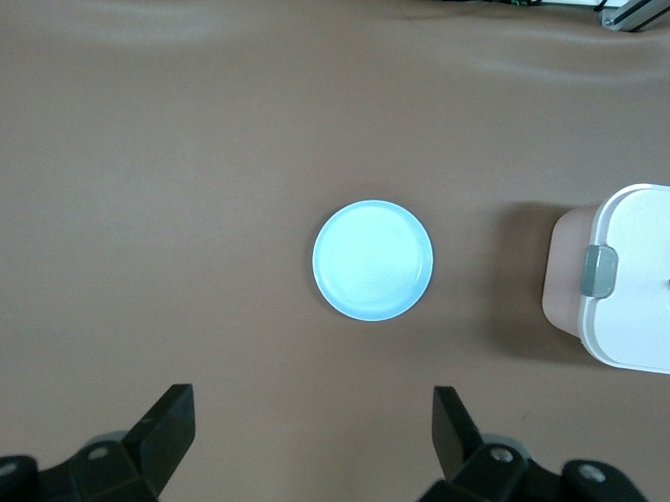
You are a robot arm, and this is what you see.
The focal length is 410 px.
is the light blue plate at <373, 250> thinner than 500 mm across
Write 1 for yes and 0 for no.
1
Please tell me the depth of the light blue plate at <373, 250> as seen from the camera. Use mm. Use a full sentence.
The light blue plate at <373, 250> sits 637 mm from the camera.
